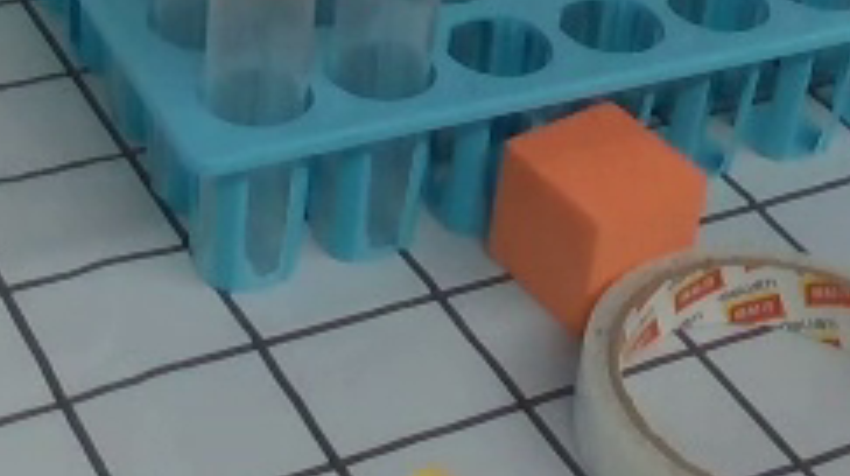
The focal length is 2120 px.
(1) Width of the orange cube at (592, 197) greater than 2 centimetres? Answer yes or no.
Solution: yes
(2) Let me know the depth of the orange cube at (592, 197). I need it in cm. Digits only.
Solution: 49.1
